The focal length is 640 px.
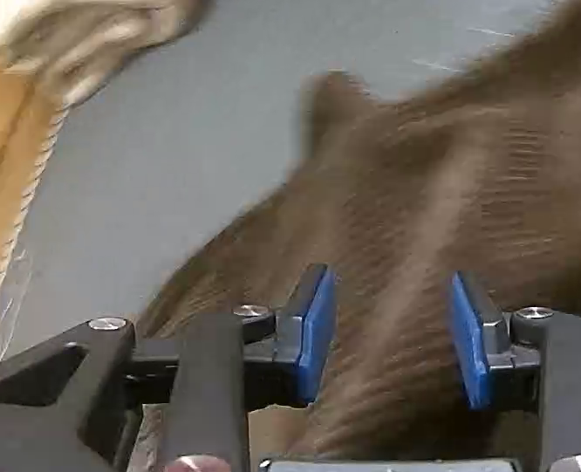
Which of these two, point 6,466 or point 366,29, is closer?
point 6,466

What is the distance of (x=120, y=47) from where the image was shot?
1.083 m

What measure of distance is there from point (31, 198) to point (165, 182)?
2.086 feet

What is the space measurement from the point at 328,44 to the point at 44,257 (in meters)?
0.694

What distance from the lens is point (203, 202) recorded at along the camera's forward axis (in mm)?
648

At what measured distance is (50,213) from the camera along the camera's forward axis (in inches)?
44.92

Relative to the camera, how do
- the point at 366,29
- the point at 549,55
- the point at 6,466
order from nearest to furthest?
the point at 6,466, the point at 549,55, the point at 366,29

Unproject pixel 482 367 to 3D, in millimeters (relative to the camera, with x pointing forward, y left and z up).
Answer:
(94, -28, -20)

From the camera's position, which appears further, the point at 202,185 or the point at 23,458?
the point at 202,185

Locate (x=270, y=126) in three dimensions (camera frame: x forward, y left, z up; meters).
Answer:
(0.597, 0.019, 0.100)

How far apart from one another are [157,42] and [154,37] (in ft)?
0.053

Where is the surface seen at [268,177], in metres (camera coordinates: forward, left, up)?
(0.565, 0.019, 0.050)

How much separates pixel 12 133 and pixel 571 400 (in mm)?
1331

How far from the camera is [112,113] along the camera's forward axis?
1.069 meters

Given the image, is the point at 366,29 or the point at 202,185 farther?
the point at 202,185

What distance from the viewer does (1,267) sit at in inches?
47.47

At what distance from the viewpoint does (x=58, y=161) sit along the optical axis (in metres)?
1.244

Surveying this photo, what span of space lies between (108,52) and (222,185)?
2.034 feet

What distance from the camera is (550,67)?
0.301 m

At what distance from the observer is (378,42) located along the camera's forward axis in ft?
1.673

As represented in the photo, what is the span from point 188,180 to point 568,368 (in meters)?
0.646

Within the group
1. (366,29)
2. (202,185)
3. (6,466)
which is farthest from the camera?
(202,185)

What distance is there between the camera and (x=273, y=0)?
2.383ft
